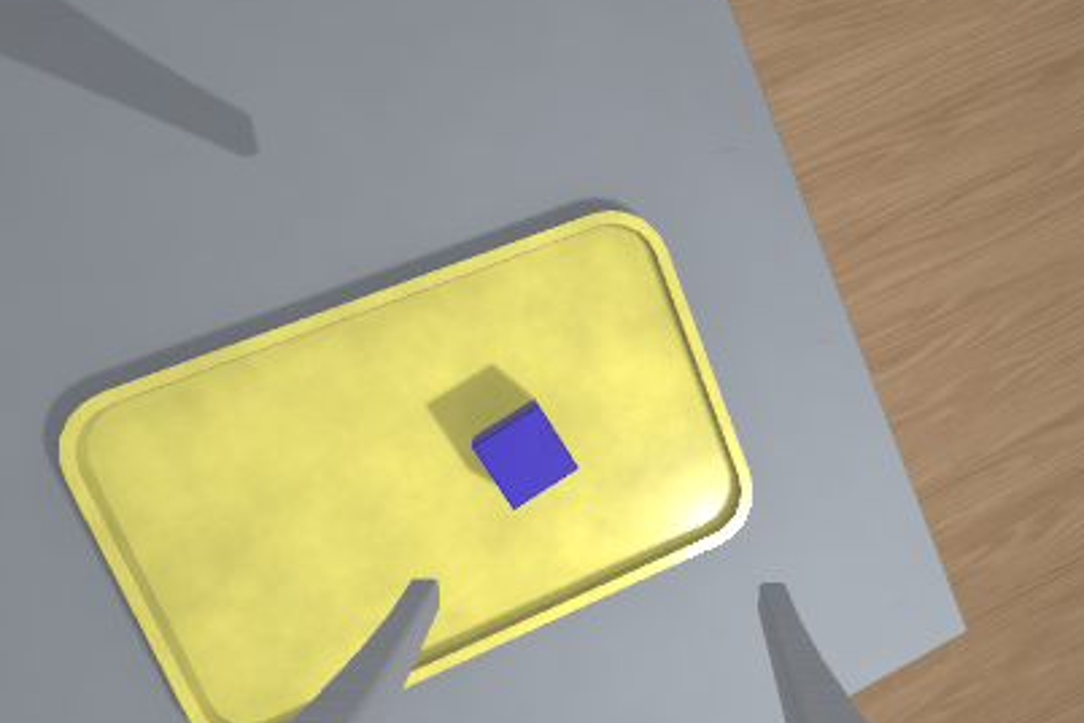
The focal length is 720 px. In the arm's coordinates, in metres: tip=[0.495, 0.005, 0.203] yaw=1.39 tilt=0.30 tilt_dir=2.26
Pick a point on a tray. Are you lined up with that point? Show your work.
Tray: at (378, 476)
Going straight down, the gripper lands at: (548, 471)
Error right in the picture: about -0.086 m
Error up in the picture: about -0.008 m
Picture right, in the arm's axes = (cos(yaw), sin(yaw)) = (cos(1.39), sin(1.39)) = (0.180, 0.984)
Picture up, in the arm's axes = (-sin(yaw), cos(yaw)) = (-0.984, 0.180)
Move = error right * picture right + error up * picture up = -0.086 * (0.180, 0.984) + (-0.008) * (-0.984, 0.180) = (-0.008, -0.086) m
New position = tip + move = (0.495, 0.005) + (-0.008, -0.086) = (0.487, -0.081) m
Length of the move = sqrt((-0.008)^2 + (-0.086)^2) = 0.086 m
Lined up (within 0.02 m)? 0.086 >= 0.02, so no
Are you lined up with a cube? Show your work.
Cube: at (524, 454)
Going straight down, the gripper lands at: (548, 471)
Error right in the picture: about -0.013 m
Error up in the picture: about 0.008 m
Picture right, in the arm's axes = (cos(yaw), sin(yaw)) = (cos(1.39), sin(1.39)) = (0.180, 0.984)
Picture up, in the arm's axes = (-sin(yaw), cos(yaw)) = (-0.984, 0.180)
Move = error right * picture right + error up * picture up = -0.013 * (0.180, 0.984) + 0.008 * (-0.984, 0.180) = (-0.010, -0.011) m
New position = tip + move = (0.495, 0.005) + (-0.010, -0.011) = (0.485, -0.006) m
Length of the move = sqrt((-0.010)^2 + (-0.011)^2) = 0.015 m
Lined up (within 0.02 m)? 0.015 < 0.02, so yes
